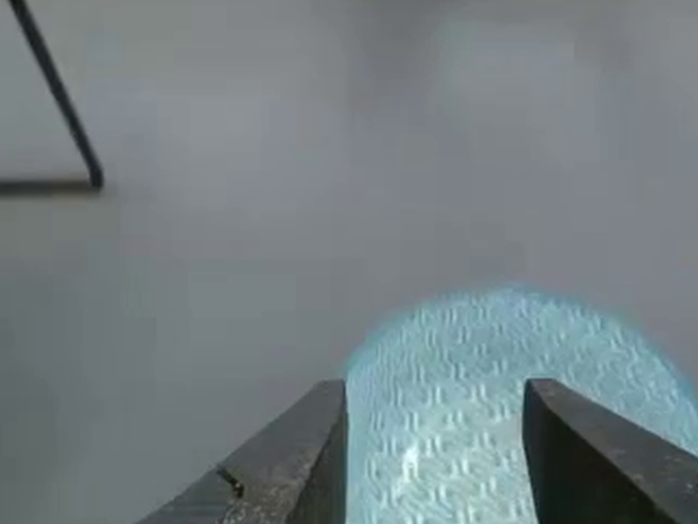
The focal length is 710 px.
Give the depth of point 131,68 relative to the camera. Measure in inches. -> 17.7 inches.
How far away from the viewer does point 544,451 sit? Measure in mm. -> 94 millimetres.
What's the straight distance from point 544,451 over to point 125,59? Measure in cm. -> 42.9 centimetres.
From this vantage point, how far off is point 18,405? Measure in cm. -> 29.3 centimetres.
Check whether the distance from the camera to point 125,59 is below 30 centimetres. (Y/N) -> N.
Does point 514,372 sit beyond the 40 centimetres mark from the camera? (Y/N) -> N.
